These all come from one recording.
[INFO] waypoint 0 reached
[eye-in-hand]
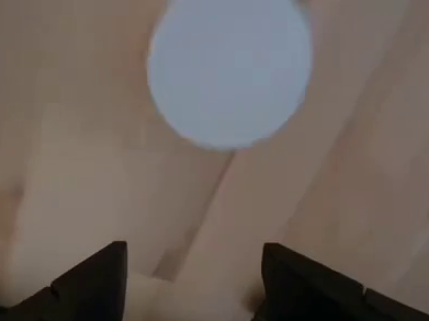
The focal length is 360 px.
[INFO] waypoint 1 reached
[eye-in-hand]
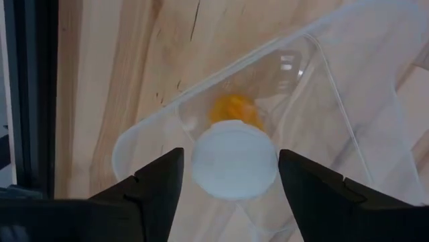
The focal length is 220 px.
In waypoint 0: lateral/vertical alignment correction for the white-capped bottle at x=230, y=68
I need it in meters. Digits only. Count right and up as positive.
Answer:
+0.007, +0.056
